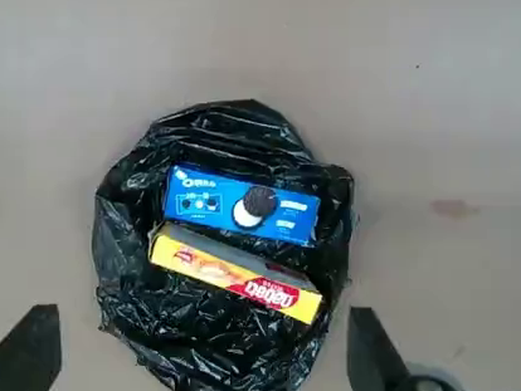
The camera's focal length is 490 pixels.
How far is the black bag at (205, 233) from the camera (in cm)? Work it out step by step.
Actual span ≈ 33.2 cm
Edges: (122, 160), (323, 338)
Span in pixels = √((323 - 122)² + (338 - 160)²) = 268 px
Depth = focal length × actual span / span in pixels = 490 × 33.2 / 268 = 60.7 cm
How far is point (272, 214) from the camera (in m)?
0.581
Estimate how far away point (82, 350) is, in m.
0.653
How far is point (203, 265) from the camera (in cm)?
54.4
